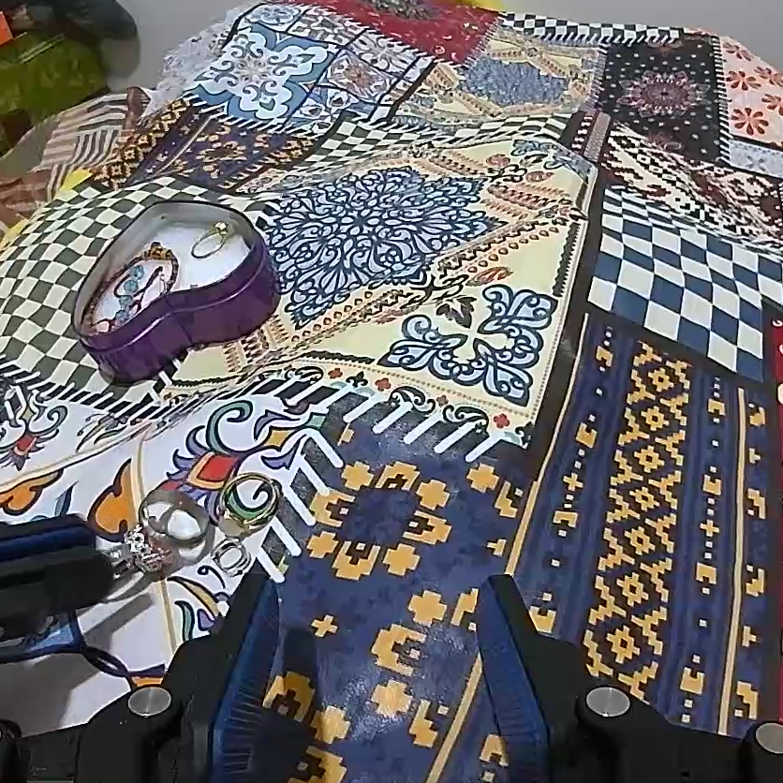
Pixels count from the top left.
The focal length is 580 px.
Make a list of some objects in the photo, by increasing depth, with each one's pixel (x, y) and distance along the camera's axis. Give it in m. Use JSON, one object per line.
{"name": "silver ring", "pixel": [144, 556], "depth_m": 0.166}
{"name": "silver ring", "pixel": [173, 501], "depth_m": 0.177}
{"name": "purple heart-shaped box", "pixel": [227, 308], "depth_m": 0.252}

